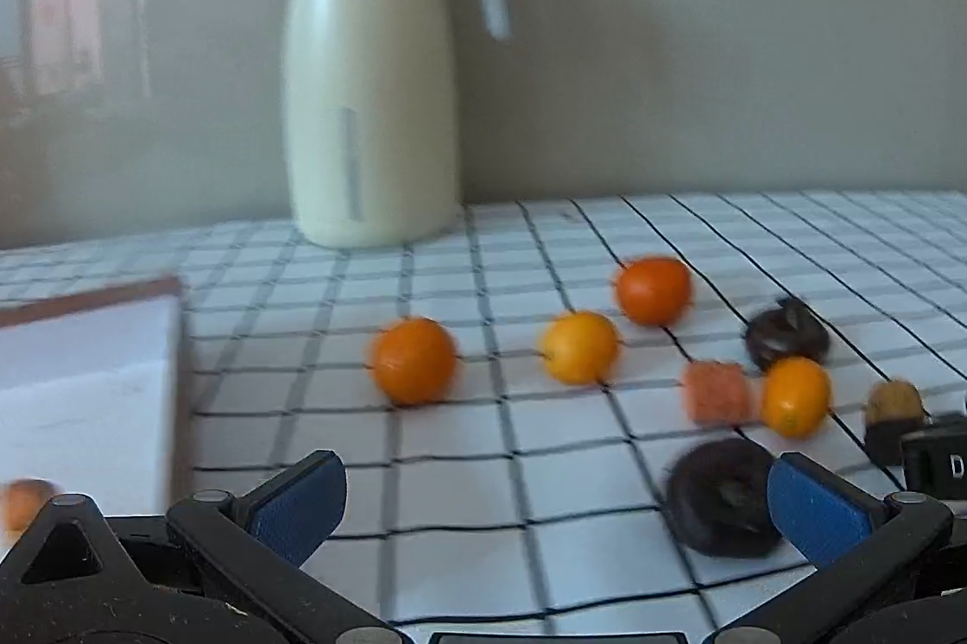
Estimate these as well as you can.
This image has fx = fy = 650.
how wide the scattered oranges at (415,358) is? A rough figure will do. 4 cm.
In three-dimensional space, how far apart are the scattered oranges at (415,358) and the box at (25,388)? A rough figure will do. 23 cm.
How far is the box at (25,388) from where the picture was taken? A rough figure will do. 26 cm.
